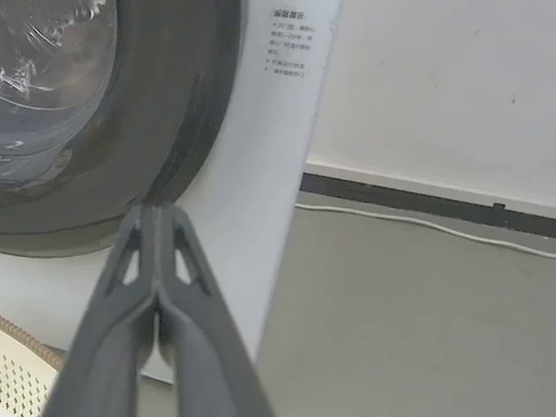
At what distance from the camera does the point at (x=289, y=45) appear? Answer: 359 mm
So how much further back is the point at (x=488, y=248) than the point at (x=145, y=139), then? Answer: 651 mm
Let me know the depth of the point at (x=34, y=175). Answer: 414 mm
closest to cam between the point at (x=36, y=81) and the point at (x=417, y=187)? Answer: the point at (x=36, y=81)
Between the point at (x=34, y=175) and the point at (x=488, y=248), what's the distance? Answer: 851 mm
